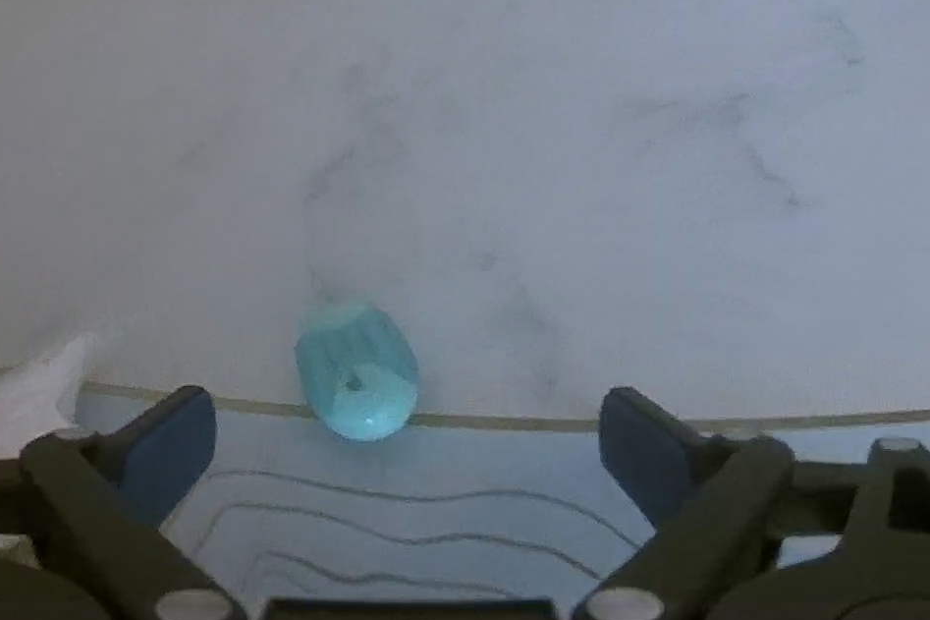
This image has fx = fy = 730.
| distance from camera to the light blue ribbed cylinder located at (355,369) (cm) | 18.3 |
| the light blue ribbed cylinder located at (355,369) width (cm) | 3.1 |
